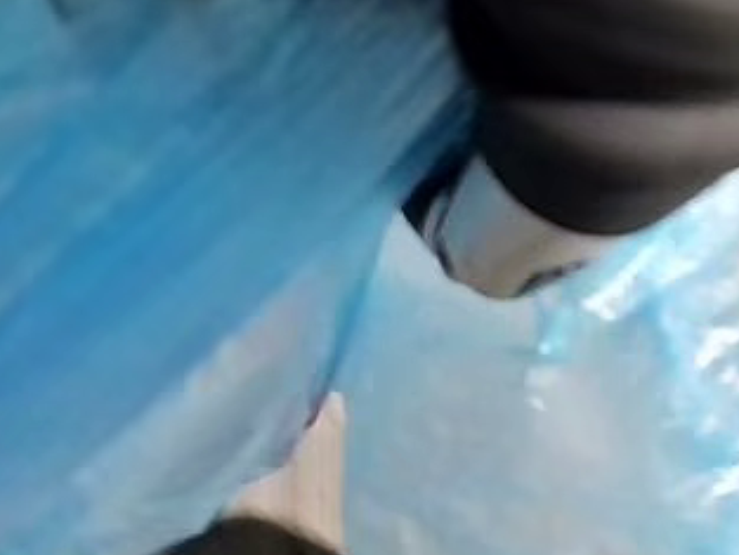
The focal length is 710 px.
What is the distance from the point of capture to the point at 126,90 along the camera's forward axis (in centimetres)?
8.9

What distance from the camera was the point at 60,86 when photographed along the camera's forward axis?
0.09 m

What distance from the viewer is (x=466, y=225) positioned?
0.283 ft

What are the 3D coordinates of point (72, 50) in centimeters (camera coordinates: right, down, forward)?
(-3.8, -2.9, 9.0)

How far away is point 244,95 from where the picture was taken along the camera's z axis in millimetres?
87

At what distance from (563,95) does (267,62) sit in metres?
0.04

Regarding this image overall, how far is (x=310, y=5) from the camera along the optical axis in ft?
0.25

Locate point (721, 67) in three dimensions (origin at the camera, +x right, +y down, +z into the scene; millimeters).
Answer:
(27, -16, 55)

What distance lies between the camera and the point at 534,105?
6.4 centimetres

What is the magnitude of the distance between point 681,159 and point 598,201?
1.0 cm

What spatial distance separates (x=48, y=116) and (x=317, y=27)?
0.04 m

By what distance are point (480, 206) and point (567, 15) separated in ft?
0.10

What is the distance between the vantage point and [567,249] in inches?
3.28

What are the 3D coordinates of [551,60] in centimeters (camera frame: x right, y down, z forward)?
(1.6, -1.9, 6.0)

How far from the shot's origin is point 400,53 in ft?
0.26

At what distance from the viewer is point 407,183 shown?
91 mm
